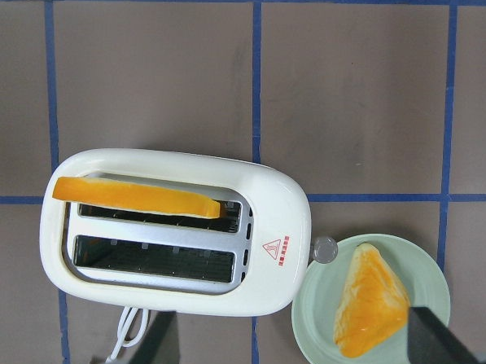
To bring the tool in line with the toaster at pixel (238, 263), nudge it left.
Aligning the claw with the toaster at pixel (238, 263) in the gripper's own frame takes 1.3 in left and 1.0 in down.
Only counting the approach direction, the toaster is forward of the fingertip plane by 5.9 in.
